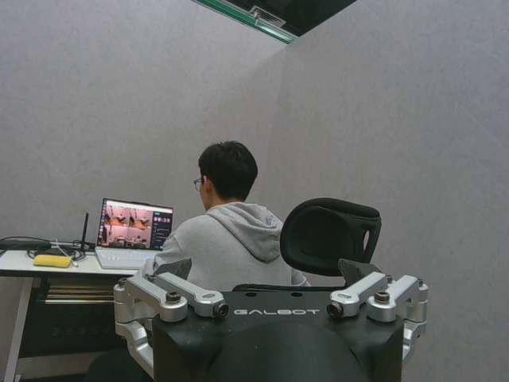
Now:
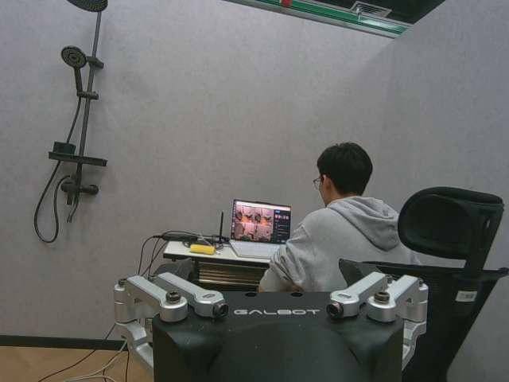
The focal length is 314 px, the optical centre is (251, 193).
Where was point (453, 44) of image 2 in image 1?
[337, 59]
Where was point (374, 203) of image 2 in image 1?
[257, 210]
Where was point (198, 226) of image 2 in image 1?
[55, 230]
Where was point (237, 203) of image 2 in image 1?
[107, 203]
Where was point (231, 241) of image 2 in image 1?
[97, 248]
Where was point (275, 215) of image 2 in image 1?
[154, 217]
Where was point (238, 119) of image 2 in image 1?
[115, 104]
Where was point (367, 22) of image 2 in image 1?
[264, 28]
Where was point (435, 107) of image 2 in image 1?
[319, 116]
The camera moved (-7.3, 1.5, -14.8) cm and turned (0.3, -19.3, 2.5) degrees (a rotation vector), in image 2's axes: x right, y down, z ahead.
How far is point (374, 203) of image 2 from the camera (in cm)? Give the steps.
Match in image 1: (257, 210)
Lens distortion: small
Corrected for the turn = (257, 210) rotated by (-0.3, 19.3, -2.5) degrees = (369, 210)
Disparity in y = 210 - 203 = 7 px, too small to triangulate
Depth ≈ 101.9 cm
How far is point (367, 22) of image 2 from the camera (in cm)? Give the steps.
Match in image 1: (264, 28)
Lens distortion: small
Corrected for the turn = (264, 28) rotated by (-0.3, 19.3, -2.5) degrees = (368, 16)
Disparity in y = 16 - 22 = -6 px, too small to triangulate
Depth ≈ 381.0 cm
